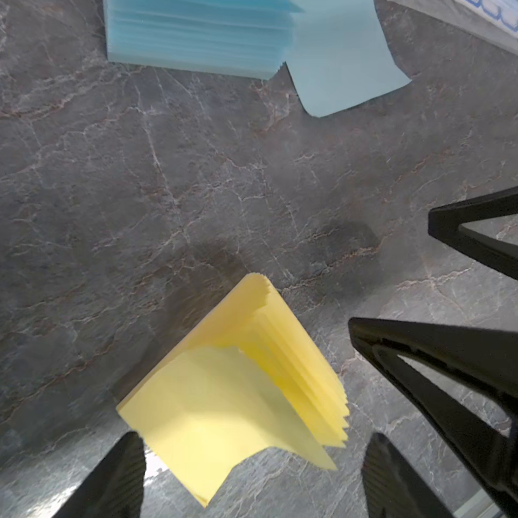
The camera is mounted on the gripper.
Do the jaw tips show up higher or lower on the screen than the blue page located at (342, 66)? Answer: Lower
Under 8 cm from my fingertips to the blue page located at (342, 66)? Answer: No
